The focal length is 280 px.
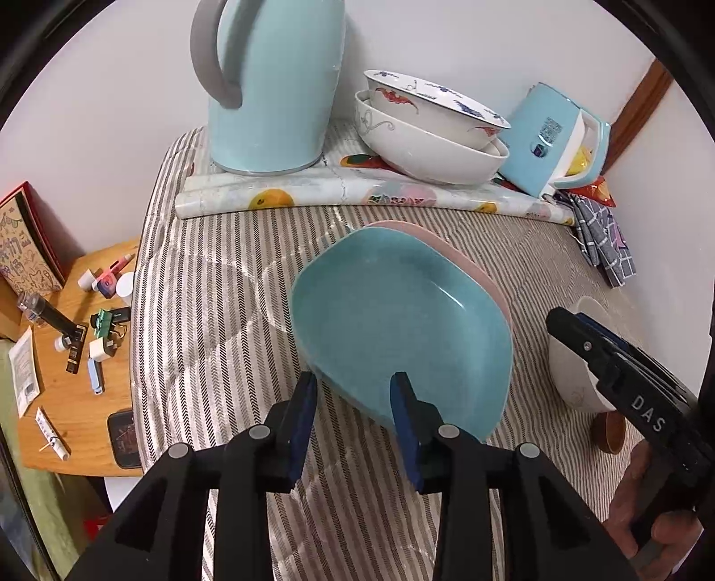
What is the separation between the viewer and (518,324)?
24.4 centimetres

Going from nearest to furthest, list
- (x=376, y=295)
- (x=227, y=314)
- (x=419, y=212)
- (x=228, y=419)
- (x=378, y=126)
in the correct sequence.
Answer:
(x=228, y=419)
(x=227, y=314)
(x=376, y=295)
(x=378, y=126)
(x=419, y=212)

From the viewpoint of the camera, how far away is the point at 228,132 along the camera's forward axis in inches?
7.54

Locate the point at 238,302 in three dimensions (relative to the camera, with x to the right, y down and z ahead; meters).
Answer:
(-0.081, -0.006, 0.184)

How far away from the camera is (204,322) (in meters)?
0.17

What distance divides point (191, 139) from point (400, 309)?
1.055ft

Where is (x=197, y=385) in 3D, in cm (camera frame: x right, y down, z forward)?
(-10.1, 4.9, 15.3)

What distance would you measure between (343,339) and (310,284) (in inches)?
1.65

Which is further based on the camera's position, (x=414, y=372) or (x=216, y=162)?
(x=216, y=162)

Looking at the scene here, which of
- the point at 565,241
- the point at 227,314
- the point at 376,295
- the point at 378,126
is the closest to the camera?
the point at 227,314

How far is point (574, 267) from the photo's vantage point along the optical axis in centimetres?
34.0

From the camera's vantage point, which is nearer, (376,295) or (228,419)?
(228,419)

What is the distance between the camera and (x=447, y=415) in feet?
0.53

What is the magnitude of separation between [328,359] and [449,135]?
23.2 cm

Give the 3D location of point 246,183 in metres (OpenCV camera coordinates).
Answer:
(-0.094, -0.112, 0.211)

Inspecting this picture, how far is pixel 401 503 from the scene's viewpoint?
0.496 feet

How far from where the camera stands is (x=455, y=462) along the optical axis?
0.205 feet

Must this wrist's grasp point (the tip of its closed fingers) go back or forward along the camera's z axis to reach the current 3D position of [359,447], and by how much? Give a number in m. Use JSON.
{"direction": "forward", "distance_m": 0.032}

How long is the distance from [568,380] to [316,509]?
0.23 meters

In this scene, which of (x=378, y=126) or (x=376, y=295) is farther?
(x=378, y=126)

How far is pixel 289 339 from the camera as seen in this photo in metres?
0.18

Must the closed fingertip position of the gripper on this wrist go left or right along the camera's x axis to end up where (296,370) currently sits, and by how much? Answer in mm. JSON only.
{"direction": "left", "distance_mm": 37}

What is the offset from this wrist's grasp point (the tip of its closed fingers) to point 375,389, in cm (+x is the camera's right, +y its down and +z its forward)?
(1.4, 1.5, 3.8)

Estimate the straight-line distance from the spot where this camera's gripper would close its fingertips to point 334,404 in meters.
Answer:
0.05

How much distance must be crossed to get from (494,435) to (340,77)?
43.7 centimetres

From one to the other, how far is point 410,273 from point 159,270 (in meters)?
0.20

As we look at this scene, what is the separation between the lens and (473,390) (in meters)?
0.17
